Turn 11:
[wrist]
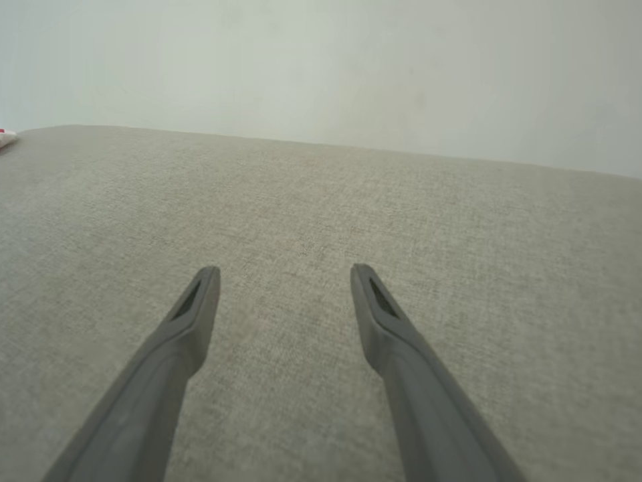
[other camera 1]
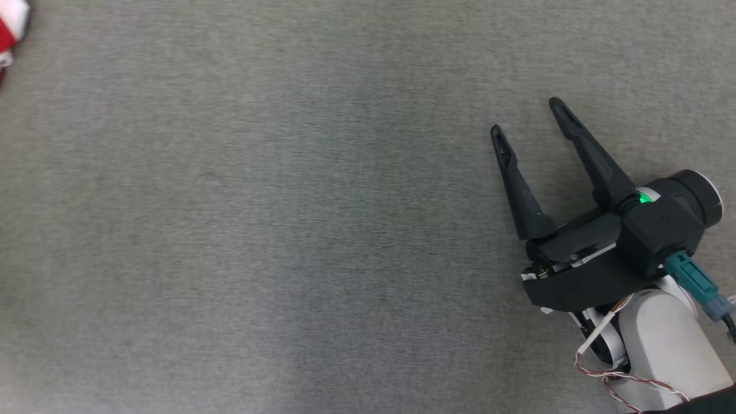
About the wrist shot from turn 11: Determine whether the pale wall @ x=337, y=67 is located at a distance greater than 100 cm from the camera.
no
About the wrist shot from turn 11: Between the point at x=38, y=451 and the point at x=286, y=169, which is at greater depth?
the point at x=286, y=169
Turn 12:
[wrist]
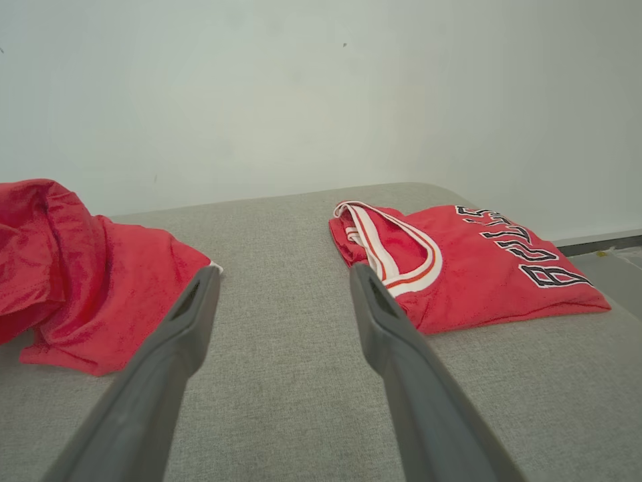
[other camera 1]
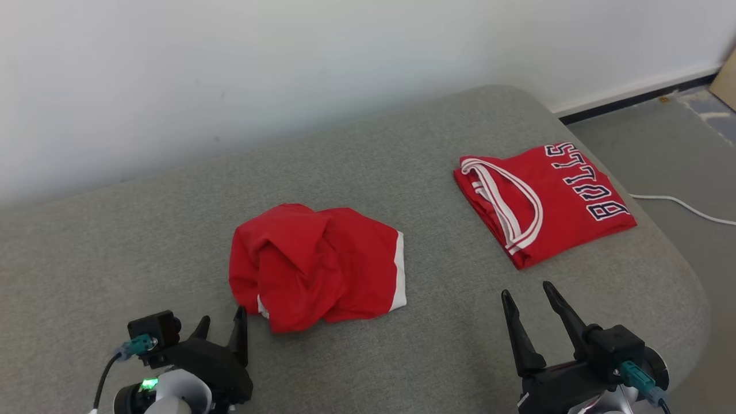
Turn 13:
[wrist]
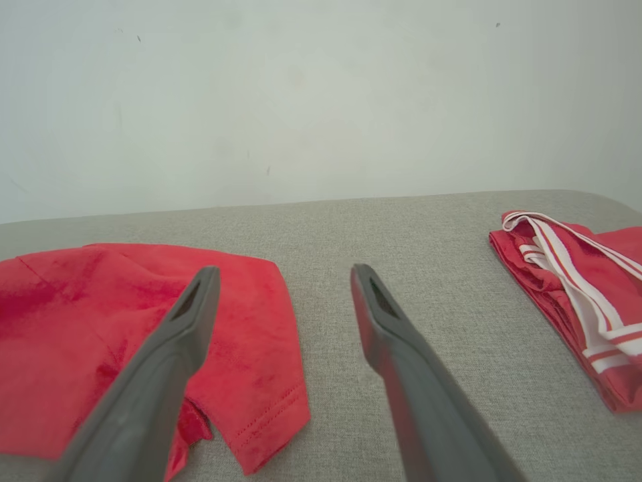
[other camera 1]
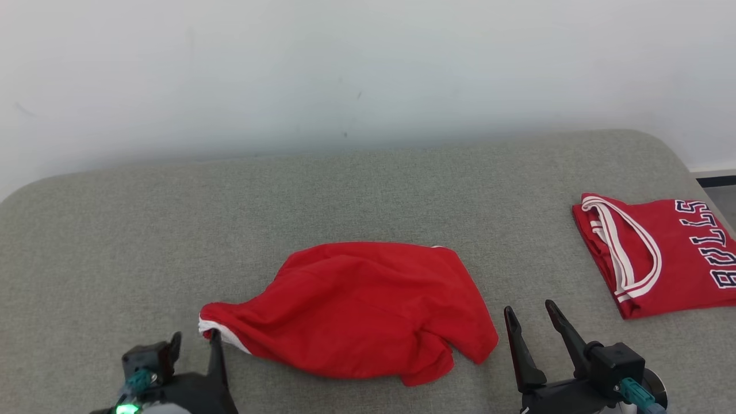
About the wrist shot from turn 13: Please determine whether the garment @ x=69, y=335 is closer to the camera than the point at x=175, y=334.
no
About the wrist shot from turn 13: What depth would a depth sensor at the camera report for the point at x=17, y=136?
roughly 61.3 cm
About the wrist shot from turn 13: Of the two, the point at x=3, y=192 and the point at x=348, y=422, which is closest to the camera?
the point at x=348, y=422
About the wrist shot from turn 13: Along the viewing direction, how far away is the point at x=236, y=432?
roughly 15.8 cm
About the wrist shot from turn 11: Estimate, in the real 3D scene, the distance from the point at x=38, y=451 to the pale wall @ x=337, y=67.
roughly 45.1 cm
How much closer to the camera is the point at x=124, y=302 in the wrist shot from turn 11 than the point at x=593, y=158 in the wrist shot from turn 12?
65.6 cm
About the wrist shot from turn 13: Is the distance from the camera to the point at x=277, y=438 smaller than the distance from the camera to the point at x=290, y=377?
yes
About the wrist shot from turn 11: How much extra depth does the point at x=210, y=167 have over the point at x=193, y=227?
roughly 6.6 cm
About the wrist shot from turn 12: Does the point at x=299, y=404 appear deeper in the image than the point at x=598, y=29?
no
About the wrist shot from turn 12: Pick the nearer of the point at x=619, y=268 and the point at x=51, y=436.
the point at x=51, y=436
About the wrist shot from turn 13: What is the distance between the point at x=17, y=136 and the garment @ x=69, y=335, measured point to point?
roughly 66.9 cm
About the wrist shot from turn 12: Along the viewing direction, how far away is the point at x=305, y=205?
roughly 45.8 cm
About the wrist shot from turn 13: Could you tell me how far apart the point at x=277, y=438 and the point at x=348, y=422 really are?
roughly 4.3 cm
